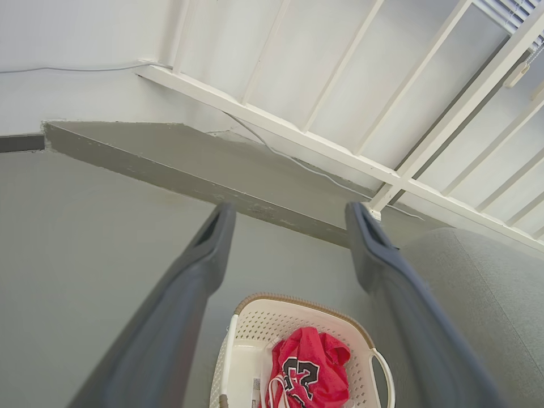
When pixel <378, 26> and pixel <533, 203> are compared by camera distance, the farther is pixel <533, 203>.
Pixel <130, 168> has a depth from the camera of 74 cm.
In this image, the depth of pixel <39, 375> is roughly 41 cm.
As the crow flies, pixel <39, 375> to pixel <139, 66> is 67 cm.
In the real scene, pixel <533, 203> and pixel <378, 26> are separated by 93 cm, point to point.
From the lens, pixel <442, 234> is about 67 cm away.
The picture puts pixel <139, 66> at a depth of 69 cm.
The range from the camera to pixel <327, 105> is 102 cm.
